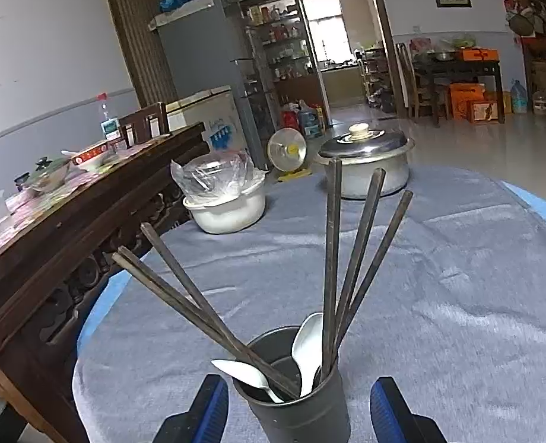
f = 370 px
Need depth of the point at (118, 344) from the camera. Roughly is fine.
around 500 millimeters
What depth does the camera see the dark metal utensil holder seen at (299, 418) at? Roughly is fine.
around 227 millimeters
How far apart are the lidded metal pot seen at (364, 158) and the round worktop seen at (468, 297) in real space, point to point? Roughly is fine.
around 364 millimeters
What distance separates the lidded metal pot seen at (364, 158) from the camera? Roughly is fine.
around 683 millimeters
Where along the depth axis is the round worktop seen at (468, 297), counting from the camera? Roughly is fine.
around 394 millimeters
What is the depth value of the point at (346, 254)? Roughly is fine.
around 557 millimeters
